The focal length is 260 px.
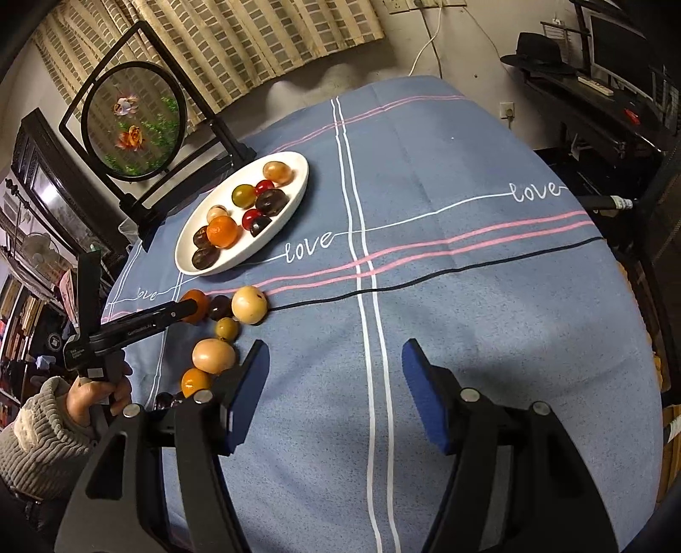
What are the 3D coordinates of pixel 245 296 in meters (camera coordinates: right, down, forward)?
(-0.091, 0.019, 0.249)

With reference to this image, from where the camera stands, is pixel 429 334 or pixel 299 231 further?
pixel 299 231

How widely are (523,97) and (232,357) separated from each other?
1.495m

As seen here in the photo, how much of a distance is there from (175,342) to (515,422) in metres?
0.375

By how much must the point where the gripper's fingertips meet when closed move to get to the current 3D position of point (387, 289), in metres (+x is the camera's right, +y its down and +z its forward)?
(0.041, -0.027, 0.085)

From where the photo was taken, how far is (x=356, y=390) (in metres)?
0.183

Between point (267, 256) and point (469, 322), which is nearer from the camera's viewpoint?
point (469, 322)

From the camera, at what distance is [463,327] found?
0.169 metres

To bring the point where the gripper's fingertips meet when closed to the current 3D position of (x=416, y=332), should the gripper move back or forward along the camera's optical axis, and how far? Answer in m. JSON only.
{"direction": "forward", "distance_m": 0.055}

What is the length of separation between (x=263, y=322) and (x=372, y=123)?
0.345 metres

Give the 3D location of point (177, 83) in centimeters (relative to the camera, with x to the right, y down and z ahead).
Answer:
(-31.4, -38.2, 33.1)

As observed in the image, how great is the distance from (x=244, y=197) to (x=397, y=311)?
0.992 feet

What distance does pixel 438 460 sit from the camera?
12.9 centimetres

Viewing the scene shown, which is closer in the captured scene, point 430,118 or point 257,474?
point 257,474

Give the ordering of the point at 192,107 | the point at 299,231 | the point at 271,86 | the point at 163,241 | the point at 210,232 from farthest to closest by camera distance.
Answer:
1. the point at 271,86
2. the point at 192,107
3. the point at 163,241
4. the point at 210,232
5. the point at 299,231

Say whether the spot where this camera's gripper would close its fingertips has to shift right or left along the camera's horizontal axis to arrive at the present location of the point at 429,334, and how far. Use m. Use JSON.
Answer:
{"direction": "right", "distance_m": 0.065}

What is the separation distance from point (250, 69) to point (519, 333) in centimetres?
115.3

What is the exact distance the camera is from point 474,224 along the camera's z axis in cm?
20.5

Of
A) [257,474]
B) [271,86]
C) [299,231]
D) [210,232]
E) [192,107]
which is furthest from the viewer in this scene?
[271,86]

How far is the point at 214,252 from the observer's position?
0.344 meters

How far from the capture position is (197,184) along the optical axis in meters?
0.523

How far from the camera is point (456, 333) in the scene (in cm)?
17.0

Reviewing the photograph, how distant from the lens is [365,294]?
0.725 ft

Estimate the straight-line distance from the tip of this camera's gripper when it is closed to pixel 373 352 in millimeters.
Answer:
72

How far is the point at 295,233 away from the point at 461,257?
0.194 meters

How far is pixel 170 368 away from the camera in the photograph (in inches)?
11.17

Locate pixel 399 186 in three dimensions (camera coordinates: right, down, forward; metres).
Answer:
(0.068, -0.102, 0.274)
